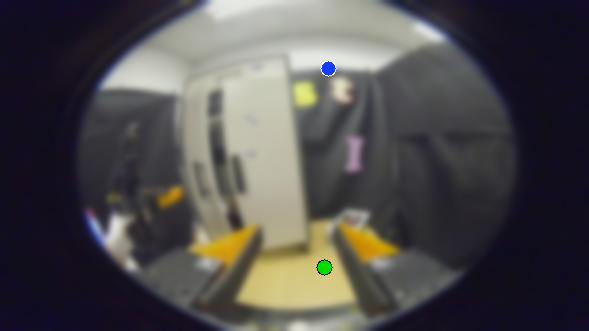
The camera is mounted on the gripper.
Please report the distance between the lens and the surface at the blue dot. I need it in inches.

Roughly 37.1 in.

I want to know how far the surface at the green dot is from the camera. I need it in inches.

Roughly 19.8 in.

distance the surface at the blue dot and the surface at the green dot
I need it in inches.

Roughly 60.2 in.

